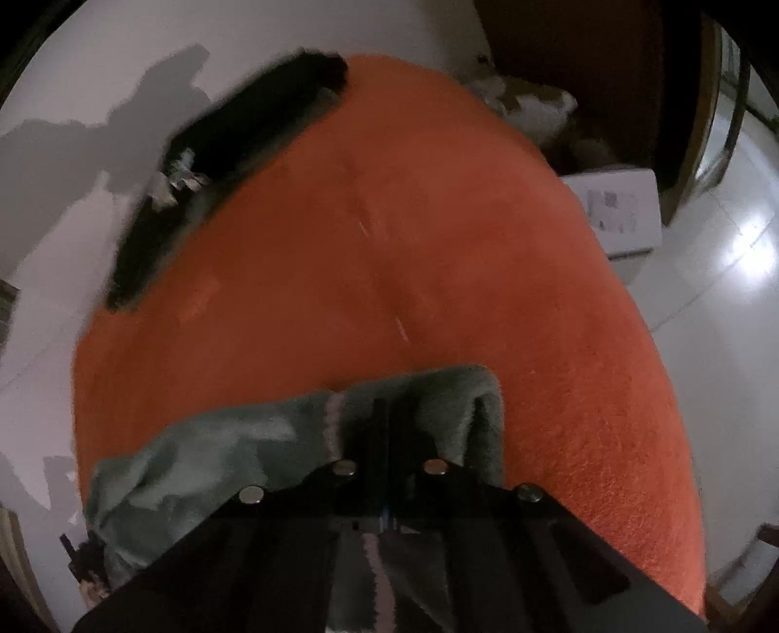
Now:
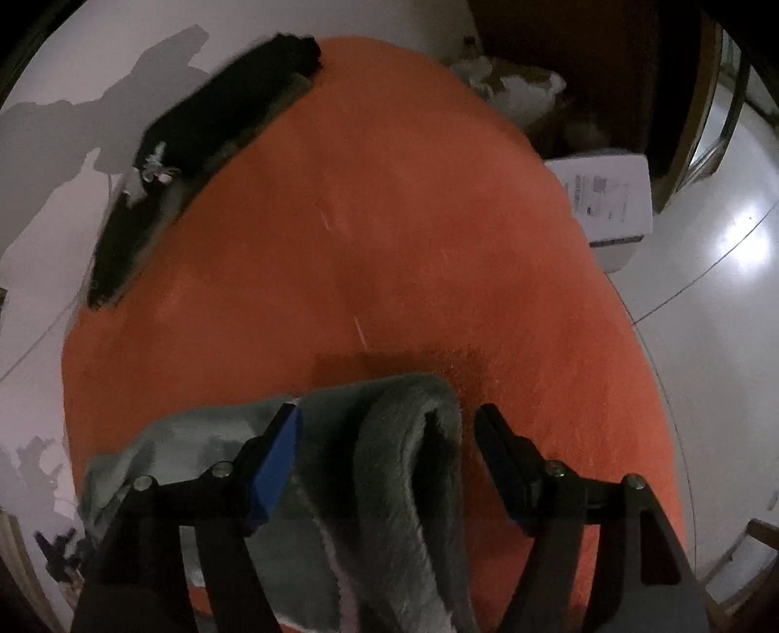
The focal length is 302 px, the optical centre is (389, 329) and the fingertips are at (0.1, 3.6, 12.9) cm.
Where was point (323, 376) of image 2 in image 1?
[362, 371]
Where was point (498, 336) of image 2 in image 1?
[528, 332]
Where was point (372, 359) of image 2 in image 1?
[410, 354]
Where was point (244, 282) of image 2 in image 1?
[277, 287]
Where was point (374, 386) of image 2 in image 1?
[420, 376]
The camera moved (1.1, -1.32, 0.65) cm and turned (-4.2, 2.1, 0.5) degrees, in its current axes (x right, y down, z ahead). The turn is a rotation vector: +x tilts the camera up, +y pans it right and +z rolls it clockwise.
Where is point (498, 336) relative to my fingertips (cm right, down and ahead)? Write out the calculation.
In image 1: (528, 332)
Lens distortion: small
Corrected for the turn = (528, 332) rotated by (4.2, -2.1, -0.5) degrees = (515, 309)
Shift in y = 309 - 336 = -27 px
Pixels from centre = 309 - 329 = -20 px
Depth = (focal length * move down - pixels from centre * move ahead) / shift = (302 * (-1.32) - (-20) * 0.65) / (-27) = (-398.64 - (-13)) / (-27) = -385.64 / (-27) = 14.3 cm
Right of the camera ≈ 5.4 cm
Down from the camera ≈ 0.3 cm
Offset = (right, down, depth) - fingertips = (5.4, 0.3, 14.3) - (0.1, 3.6, 12.9) = (5.3, -3.3, 1.4) cm
Would closing now pinch that exact spot? no
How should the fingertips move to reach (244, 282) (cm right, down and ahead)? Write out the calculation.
In image 1: (277, 287)
Lens distortion: too large to triangulate
Depth ≈ 19.5 cm
Right of the camera ≈ -10.3 cm
Down from the camera ≈ -3.3 cm
Offset = (right, down, depth) - fingertips = (-10.3, -3.3, 19.5) - (0.1, 3.6, 12.9) = (-10.4, -6.9, 6.6) cm
Would closing now pinch that exact spot? no
